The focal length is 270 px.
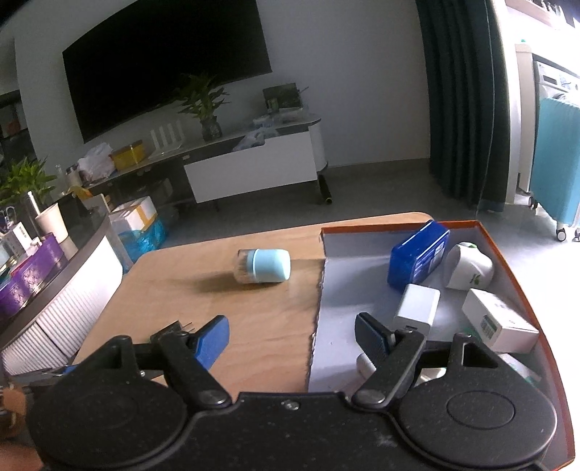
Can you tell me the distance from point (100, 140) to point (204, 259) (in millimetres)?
1697

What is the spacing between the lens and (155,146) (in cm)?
142.8

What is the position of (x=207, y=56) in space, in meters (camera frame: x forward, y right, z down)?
(1.121, -0.459, -1.072)

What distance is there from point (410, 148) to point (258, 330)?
5.153 ft

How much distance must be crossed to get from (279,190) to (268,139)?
0.527 meters

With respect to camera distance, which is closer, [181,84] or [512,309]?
[512,309]

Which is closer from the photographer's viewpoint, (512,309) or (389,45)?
(512,309)

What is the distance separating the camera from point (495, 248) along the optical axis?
0.256 m

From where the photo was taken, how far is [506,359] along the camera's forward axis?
0.162 metres

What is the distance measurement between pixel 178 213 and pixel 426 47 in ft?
5.777

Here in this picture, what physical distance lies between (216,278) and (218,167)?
0.873m

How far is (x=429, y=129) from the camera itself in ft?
4.353

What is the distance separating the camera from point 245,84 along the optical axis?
127.4 cm

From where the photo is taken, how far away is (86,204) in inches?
47.37

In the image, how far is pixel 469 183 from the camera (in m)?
1.031

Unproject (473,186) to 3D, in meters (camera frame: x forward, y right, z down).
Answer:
(1.012, 0.829, -0.313)

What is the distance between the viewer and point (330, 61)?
1179mm

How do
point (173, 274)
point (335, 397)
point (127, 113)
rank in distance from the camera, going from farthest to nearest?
point (127, 113)
point (173, 274)
point (335, 397)

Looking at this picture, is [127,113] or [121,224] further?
[127,113]

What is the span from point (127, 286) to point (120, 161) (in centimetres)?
132.2

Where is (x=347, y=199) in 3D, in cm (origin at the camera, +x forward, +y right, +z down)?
(135.3, 28.4, -28.3)

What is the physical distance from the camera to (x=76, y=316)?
0.499m

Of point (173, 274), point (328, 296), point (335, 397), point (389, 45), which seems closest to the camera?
point (335, 397)
